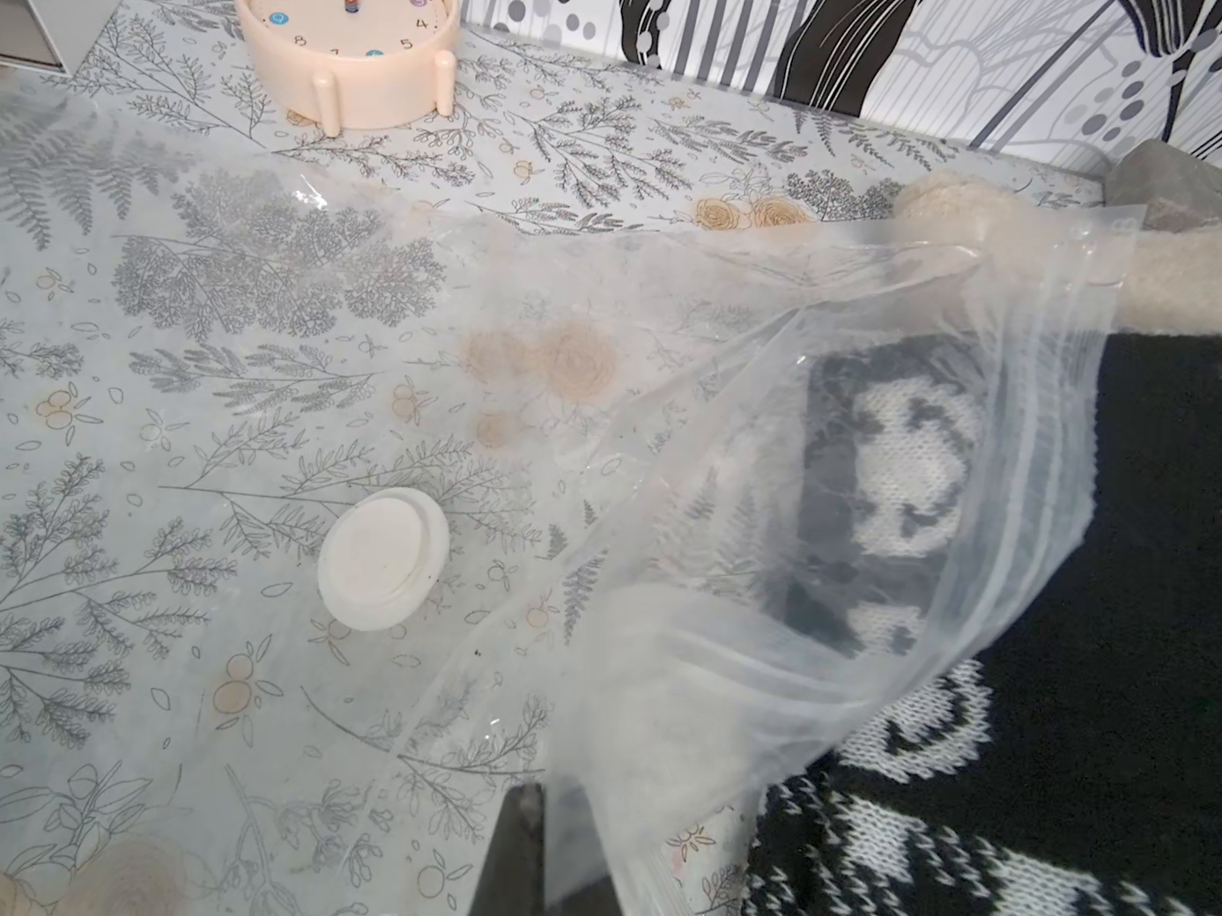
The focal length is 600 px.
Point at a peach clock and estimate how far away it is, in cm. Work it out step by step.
Pixel: (347, 19)
Edge pixels: (245, 37), (456, 37)
Size in pixels = 456 - 245 = 211 px
Actual size ≈ 11.4 cm
Distance from the camera = focal length · actual size / size in pixels = 600 · 11.4 / 211 = 32.4 cm
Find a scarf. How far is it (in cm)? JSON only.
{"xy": [1191, 578], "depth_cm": 19.5}
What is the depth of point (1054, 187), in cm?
42.7
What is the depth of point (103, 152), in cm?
31.4
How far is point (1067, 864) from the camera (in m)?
0.163
